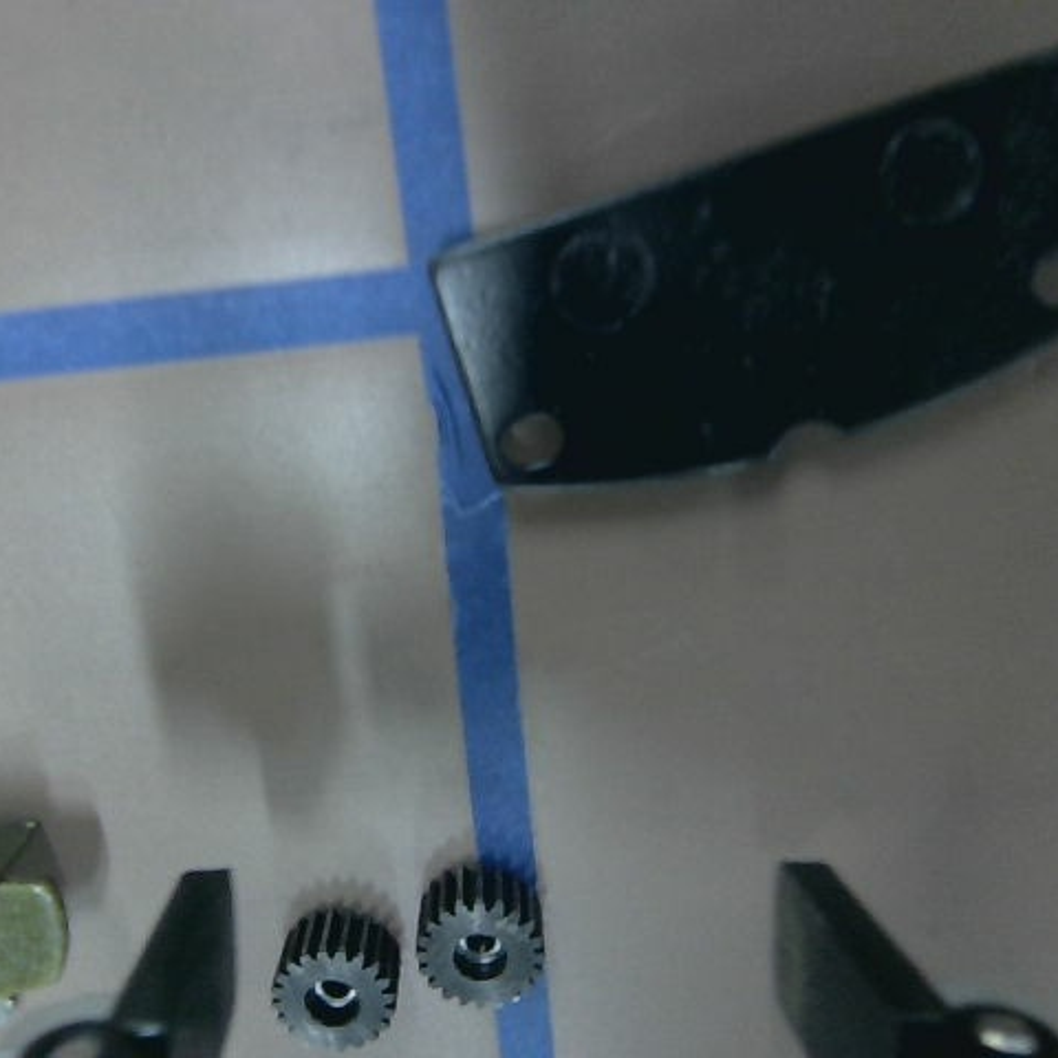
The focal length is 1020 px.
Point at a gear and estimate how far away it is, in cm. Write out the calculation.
Location: (481, 946)
Opposite edges: (480, 867), (480, 1003)
Apparent size = 1003 - 867 = 136 px
True size ≈ 2.3 cm
Depth = focal length × true size / apparent size = 1020 × 2.3 / 136 = 17.2 cm
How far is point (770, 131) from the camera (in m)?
0.144
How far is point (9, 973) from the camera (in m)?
0.167
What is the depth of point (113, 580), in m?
0.167
